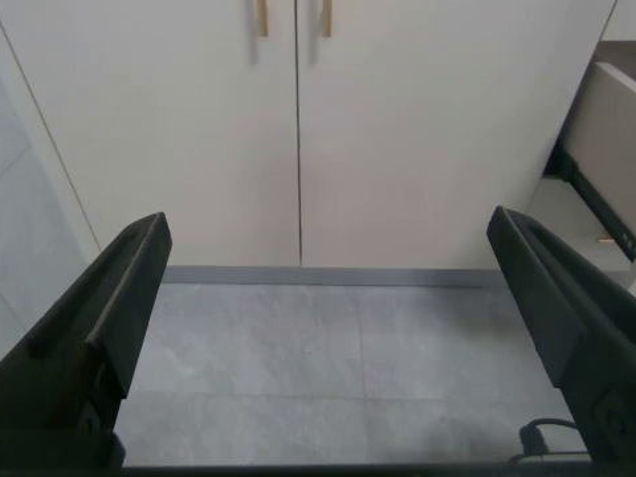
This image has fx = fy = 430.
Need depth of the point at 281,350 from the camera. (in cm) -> 82.5 centimeters.
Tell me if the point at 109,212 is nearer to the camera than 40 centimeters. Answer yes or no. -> No.
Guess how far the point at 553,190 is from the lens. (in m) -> 0.711 meters.
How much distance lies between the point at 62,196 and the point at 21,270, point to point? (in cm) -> 14.6 centimeters.
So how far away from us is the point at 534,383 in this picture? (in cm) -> 78.6 centimeters.
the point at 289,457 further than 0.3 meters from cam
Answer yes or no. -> Yes.
